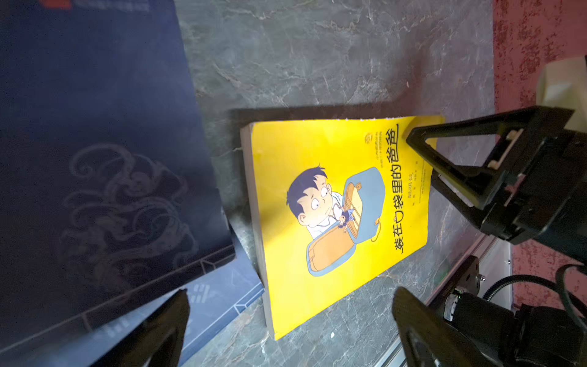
Q: If the navy book located at 115,224 tows the yellow book located at 339,179 behind it, which way is the pair heading in the image, left or right?
A: left
Q: To close the horizontal gap between the navy book located at 115,224 and the gripper by moving only the navy book located at 115,224, should it be shifted right or left?
A: right
Q: If a function returns true when its first argument is nearer the camera, does `check(the navy book located at 115,224, the yellow book located at 339,179)` return true?
A: yes
Q: A robot ignoring depth compares the image sizes of the yellow book located at 339,179 and the navy book located at 115,224. Would it overestimate or underestimate the true size of the yellow book located at 339,179 relative to the navy book located at 115,224?
A: underestimate
